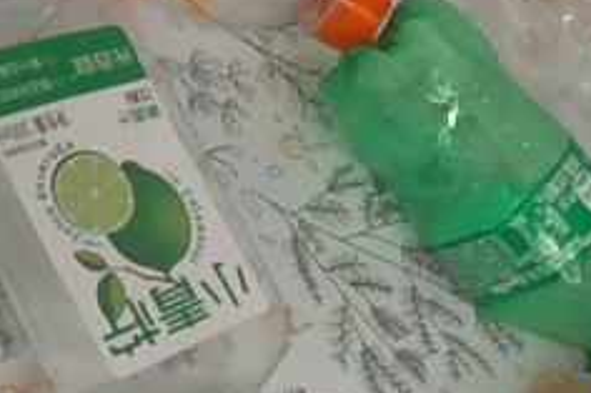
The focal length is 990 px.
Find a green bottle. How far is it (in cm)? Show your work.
Location: (499, 193)
Edge pixels: (431, 251), (566, 132)
Apparent span = sqrt((566 - 431)**2 + (251 - 132)**2) = 180 px
True span ~ 6.0 cm
Depth = focal length * true span / apparent span = 990 * 6.0 / 180 = 33.0 cm
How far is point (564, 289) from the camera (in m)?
0.332
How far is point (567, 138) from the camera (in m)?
0.331
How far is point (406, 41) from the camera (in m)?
0.328
